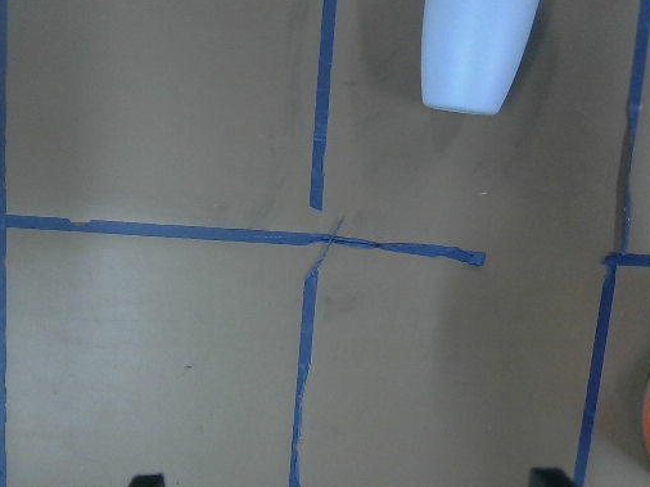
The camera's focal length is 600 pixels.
**the spot at pixel 58,84 further than 100cm from cam**
no

**Guess how far the spot at pixel 181,405 is from the lens. Use cm.**
48.2

**How far does the camera sit from the spot at pixel 382,61? Use cm.**
46.1

**Calculate the distance from the spot at pixel 58,84 to the spot at pixel 382,61. Use cm.**
24.5

**How far is the spot at pixel 299,86 away from the spot at pixel 181,405? Use cm.**
27.2

**what is distance between the spot at pixel 125,375 and the spot at pixel 518,198
Use cm.**
34.5

**Work out how far the spot at pixel 125,375 is from the camera's viewpoint. Use cm.**
47.7

